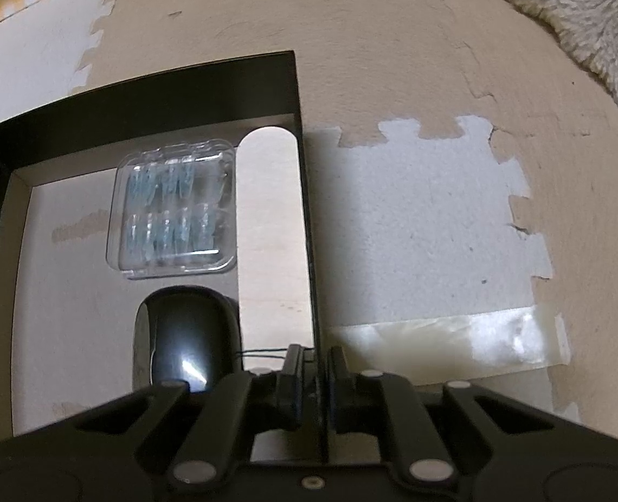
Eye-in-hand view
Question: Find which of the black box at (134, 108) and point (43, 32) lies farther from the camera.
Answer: point (43, 32)

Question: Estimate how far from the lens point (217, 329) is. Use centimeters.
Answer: 16.6

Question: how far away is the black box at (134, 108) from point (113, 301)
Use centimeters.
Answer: 10.3

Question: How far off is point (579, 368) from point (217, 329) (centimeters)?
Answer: 18.1

